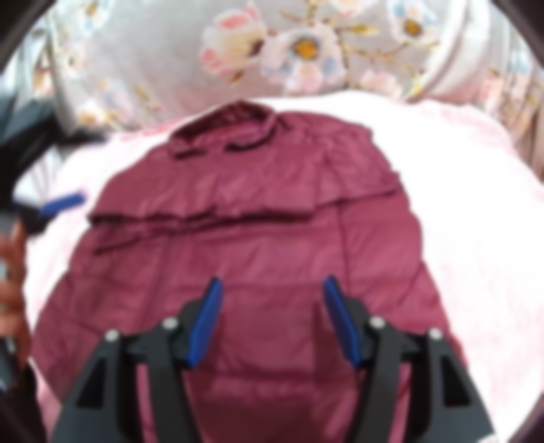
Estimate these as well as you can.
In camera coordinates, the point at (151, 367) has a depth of 49 millimeters.
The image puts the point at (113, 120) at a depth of 497 millimeters.
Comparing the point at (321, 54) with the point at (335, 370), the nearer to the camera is the point at (335, 370).
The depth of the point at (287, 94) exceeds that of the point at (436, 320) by 382 millimeters.
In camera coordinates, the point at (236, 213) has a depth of 216 millimeters.
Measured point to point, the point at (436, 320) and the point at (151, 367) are 170 millimeters apart.
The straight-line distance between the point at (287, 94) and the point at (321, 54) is 154 millimeters.
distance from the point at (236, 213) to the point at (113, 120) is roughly 683 millimeters
